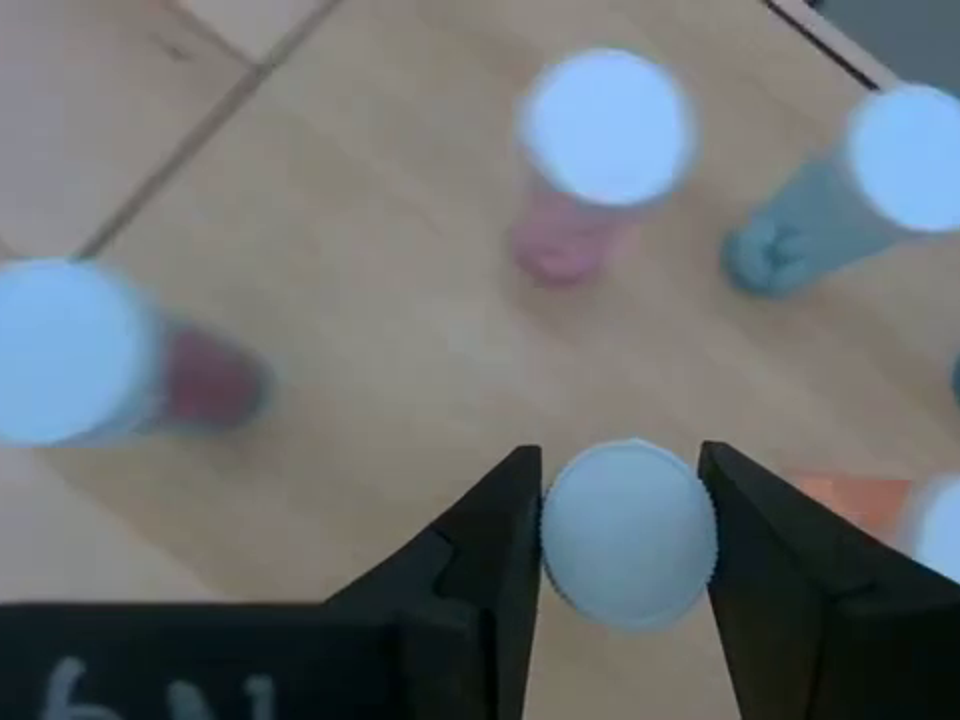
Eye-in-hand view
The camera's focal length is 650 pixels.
**Question:** gripper aperture needed for the white cap @ x=605, y=121? Answer in a sentence.
**Answer:** It's about 2.8 centimetres across.

